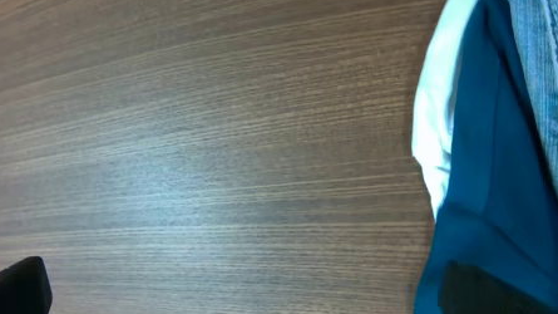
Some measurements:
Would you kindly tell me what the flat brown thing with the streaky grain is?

It is a wood-grain surface, probably a tabletop.

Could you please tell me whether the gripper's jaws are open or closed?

They are open, with the two tips far apart.

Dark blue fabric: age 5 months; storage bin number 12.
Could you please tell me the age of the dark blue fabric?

5 months

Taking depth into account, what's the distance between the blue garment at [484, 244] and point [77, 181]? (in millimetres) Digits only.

291

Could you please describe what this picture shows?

A brown wood-grain surface, mostly bare, has dark blue, white and denim-like fabric along its right side, with black gripper tips at the bottom corners.

